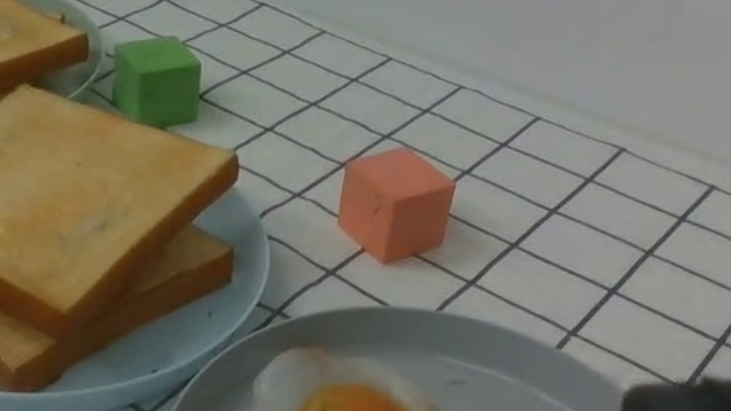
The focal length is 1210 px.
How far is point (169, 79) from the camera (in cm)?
60.9
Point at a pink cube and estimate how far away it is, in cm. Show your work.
Position in the image: (398, 190)
Endpoints: (384, 262), (405, 149)
Apparent span = √((405 − 384)² + (262 − 149)²) = 115 px
Actual span ≈ 5.3 cm
Depth = focal length × actual span ÷ apparent span = 1210 × 5.3 ÷ 115 = 55.8 cm
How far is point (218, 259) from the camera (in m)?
0.504
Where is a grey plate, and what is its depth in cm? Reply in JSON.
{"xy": [529, 408], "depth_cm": 46.1}
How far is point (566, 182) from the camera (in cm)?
60.4
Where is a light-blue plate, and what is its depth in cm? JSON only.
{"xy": [159, 355], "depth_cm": 47.4}
